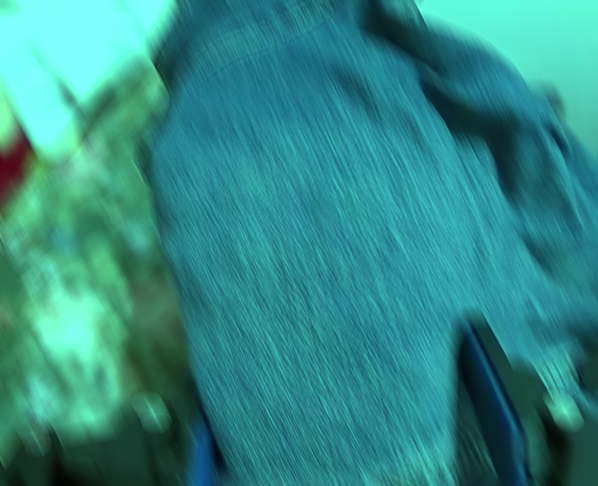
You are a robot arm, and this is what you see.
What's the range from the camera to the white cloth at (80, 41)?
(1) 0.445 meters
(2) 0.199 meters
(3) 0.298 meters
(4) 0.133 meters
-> (1)
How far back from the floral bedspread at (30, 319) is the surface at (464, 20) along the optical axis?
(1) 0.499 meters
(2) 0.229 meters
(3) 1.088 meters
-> (3)
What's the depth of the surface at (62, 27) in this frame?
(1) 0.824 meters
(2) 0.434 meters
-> (2)
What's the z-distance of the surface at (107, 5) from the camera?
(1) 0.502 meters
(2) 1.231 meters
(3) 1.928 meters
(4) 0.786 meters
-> (1)
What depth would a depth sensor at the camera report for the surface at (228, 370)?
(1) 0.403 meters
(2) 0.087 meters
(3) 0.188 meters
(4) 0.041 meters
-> (2)
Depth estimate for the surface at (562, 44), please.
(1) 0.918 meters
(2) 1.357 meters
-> (2)
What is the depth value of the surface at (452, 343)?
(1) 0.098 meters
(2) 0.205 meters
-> (1)
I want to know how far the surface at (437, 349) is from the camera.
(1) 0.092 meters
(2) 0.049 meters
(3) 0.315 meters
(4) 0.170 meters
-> (1)
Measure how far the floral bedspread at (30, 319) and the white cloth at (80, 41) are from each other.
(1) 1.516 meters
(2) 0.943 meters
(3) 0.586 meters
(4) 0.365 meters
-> (4)
